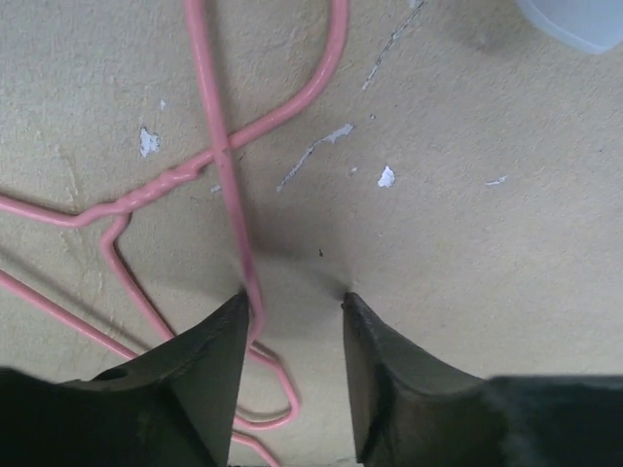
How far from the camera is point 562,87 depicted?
4.15 inches

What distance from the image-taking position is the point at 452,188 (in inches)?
4.89

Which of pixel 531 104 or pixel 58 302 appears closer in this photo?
pixel 531 104

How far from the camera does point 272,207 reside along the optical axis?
124mm

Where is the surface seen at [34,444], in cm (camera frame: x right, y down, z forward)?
(-2.7, 2.0, 3.6)

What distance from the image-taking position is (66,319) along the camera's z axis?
150 millimetres

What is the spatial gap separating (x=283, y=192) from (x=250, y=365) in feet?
0.32

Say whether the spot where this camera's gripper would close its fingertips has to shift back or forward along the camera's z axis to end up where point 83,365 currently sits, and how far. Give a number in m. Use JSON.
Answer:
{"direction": "forward", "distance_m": 0.022}

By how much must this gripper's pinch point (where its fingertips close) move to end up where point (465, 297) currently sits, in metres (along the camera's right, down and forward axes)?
(0.071, 0.001, 0.011)

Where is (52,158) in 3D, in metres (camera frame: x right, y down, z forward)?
(-0.076, -0.023, 0.108)

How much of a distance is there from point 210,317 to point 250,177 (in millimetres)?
44

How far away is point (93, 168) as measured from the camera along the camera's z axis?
11.1cm

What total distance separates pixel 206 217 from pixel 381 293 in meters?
0.07

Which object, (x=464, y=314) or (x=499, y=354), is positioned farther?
(x=499, y=354)

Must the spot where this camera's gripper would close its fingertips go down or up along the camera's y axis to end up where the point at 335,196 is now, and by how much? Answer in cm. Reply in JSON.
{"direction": "up", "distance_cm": 3.8}

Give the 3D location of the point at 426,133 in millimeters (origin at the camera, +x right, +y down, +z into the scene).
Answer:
(33, -30, 111)

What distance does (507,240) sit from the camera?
0.14m

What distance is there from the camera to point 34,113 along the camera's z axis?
100mm

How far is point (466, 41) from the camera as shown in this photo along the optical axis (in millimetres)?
96

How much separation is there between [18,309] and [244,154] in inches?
4.48

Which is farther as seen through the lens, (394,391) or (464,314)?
(464,314)

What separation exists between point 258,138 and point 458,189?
0.219ft

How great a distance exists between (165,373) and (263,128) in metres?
0.07

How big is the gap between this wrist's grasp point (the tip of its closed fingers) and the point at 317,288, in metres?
0.01

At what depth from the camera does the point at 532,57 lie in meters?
0.10

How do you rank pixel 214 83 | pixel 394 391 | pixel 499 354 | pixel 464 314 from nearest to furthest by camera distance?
pixel 394 391
pixel 214 83
pixel 464 314
pixel 499 354

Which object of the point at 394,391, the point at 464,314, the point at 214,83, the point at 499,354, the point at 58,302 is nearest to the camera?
the point at 394,391
